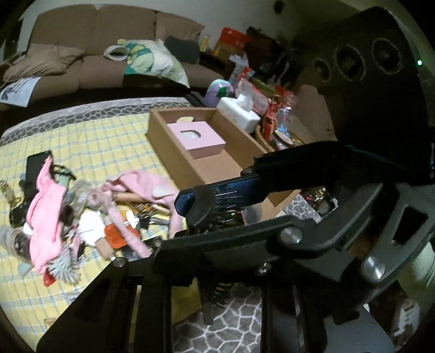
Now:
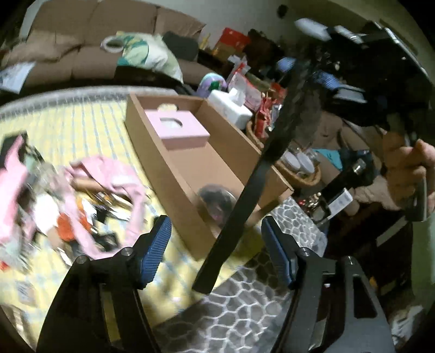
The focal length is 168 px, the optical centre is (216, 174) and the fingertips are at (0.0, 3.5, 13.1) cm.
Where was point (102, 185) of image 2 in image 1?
[143, 197]
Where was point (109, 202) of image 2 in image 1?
[149, 211]
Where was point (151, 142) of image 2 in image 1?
[178, 154]
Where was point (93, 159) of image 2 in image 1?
[128, 174]
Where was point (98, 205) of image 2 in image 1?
[140, 215]
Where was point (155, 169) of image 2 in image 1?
[185, 177]
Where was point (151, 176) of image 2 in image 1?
[180, 184]
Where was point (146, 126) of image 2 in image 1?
[172, 140]
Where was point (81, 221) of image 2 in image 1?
[130, 230]
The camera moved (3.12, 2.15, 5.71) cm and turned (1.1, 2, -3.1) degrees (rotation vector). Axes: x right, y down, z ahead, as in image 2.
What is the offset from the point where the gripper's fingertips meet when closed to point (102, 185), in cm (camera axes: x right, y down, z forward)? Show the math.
Same point in image 1: (143, 197)
Lens distortion: too large to triangulate
Depth: about 21.7 cm
Right of the camera: about -17.6 cm
Down from the camera: about 1.7 cm
Offset = (right, down, depth) - fingertips = (-17.6, 1.7, 21.7) - (0.0, 3.5, 13.1) = (-17.6, -1.8, 8.6) cm
Would the fingertips close on that exact spot? no
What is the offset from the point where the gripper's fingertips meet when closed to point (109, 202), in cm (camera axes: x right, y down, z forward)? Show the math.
Same point in image 1: (149, 211)
Lens distortion: too large to triangulate
Depth: about 21.8 cm
Right of the camera: about -16.4 cm
Down from the camera: about 4.2 cm
Offset = (right, down, depth) - fingertips = (-16.4, 4.2, 21.8) - (0.0, 3.5, 13.1) = (-16.4, 0.7, 8.7) cm
Would the fingertips close on that exact spot? no
